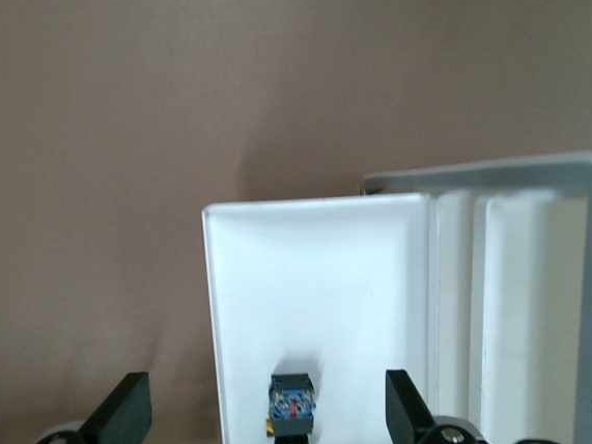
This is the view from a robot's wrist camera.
<question>Less than 190 mm between the lens and point column 65, row 418?</question>
<answer>No</answer>
<question>How far does the camera sit from point column 356, row 203, in millimeters? Just the number.</question>
<answer>323</answer>
<question>What's the spatial distance between point column 5, row 431 and point column 15, row 184, in millimeters? Just the number.</question>
<answer>248</answer>
<question>Point column 327, row 127 — depth, in millimeters? Just the number.</question>
<answer>403</answer>
<question>Along the viewing direction, how far away is point column 291, row 81, in millimeters? Just the number.</question>
<answer>393</answer>
